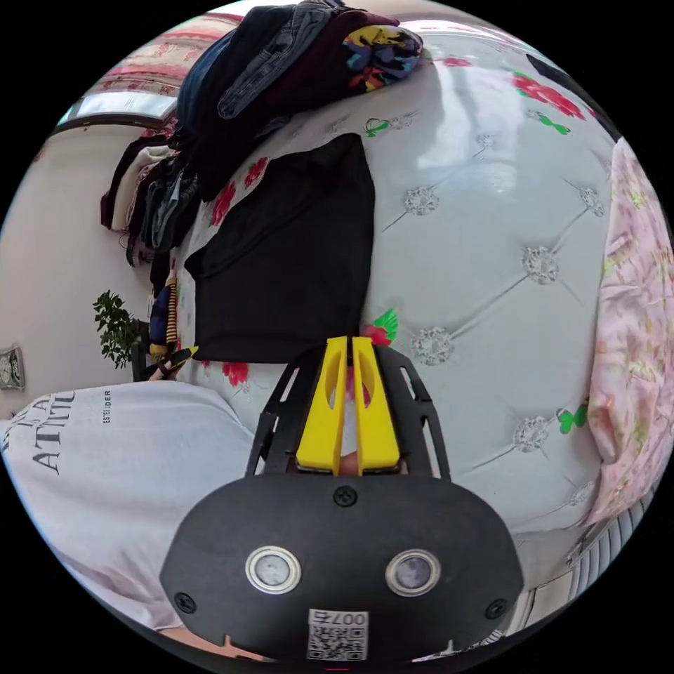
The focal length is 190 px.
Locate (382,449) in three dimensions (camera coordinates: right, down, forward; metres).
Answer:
(0.016, 0.036, 0.061)

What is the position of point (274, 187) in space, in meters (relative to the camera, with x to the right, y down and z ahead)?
(-0.104, -0.260, 0.258)

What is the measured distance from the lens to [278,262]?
0.252 m

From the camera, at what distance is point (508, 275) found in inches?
4.49

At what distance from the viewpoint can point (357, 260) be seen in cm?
18.4

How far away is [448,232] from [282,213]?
8.81 inches

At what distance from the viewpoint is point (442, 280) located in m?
0.145

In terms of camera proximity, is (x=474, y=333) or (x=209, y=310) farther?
(x=209, y=310)

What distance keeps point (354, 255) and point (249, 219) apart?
0.833 feet

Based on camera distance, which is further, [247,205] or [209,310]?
[209,310]

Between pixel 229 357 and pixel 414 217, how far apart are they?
0.344 m

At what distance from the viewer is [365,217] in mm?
177

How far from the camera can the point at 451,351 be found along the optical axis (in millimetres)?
144

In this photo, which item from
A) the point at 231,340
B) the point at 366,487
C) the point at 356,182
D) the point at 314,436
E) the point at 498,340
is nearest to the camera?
the point at 366,487

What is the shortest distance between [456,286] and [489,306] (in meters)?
0.032

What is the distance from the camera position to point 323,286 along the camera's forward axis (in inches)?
8.32

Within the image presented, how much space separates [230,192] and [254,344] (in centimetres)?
44.2

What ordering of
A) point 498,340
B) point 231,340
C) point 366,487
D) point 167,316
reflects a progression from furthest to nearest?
point 167,316, point 231,340, point 498,340, point 366,487

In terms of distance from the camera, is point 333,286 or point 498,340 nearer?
point 498,340

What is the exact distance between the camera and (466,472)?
0.430ft

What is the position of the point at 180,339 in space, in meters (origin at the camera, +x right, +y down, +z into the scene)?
(-0.587, -0.016, 0.604)

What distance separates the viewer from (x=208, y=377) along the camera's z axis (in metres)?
0.416

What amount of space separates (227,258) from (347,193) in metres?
0.277
